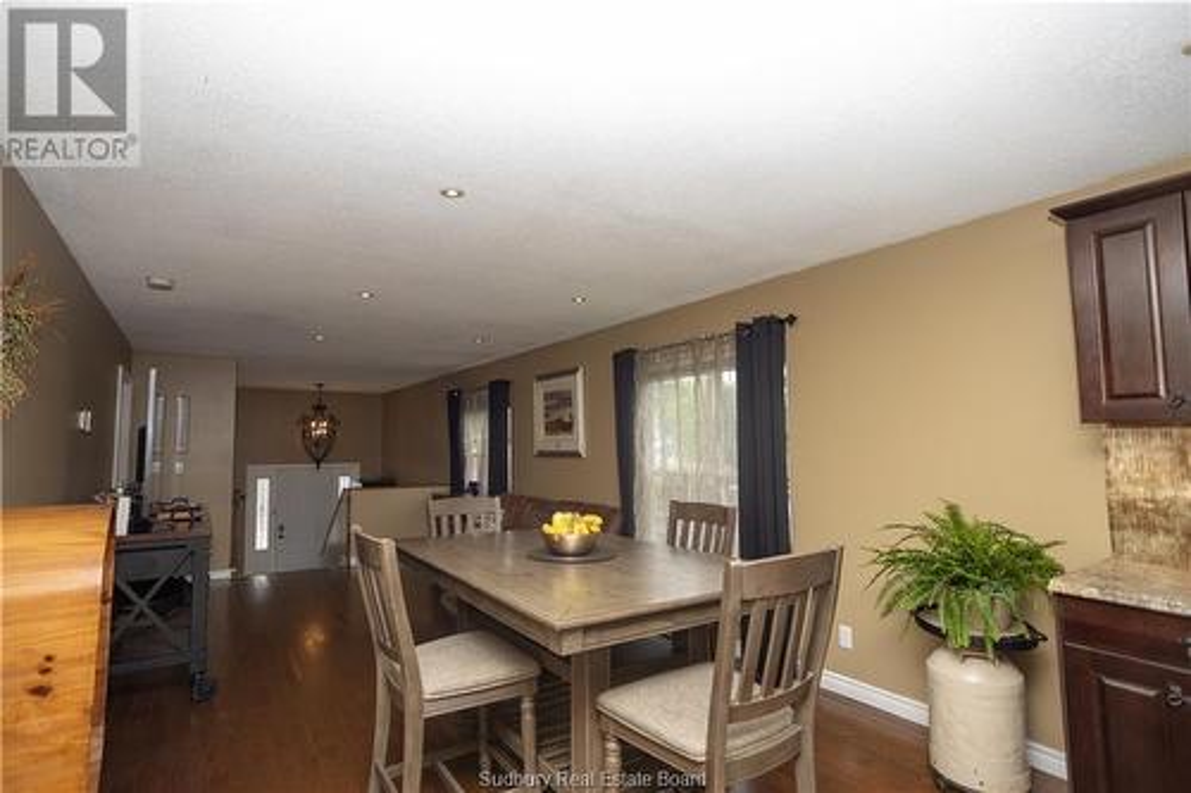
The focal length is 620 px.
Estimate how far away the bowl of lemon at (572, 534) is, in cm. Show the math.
Endpoints: (540, 528), (602, 528)
True size ≈ 27.4 cm
Apparent size = 602 - 540 = 62 px
Depth = focal length · true size / apparent size = 620 · 27.4 / 62 = 274.0 cm
